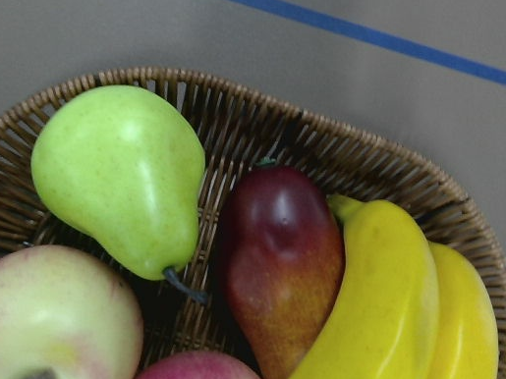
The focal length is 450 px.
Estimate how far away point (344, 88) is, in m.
0.290
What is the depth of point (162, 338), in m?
0.242
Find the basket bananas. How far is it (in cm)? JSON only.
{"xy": [388, 304], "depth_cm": 17.7}
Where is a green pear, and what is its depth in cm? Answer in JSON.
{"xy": [117, 177], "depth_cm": 18.6}
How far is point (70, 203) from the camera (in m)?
0.187
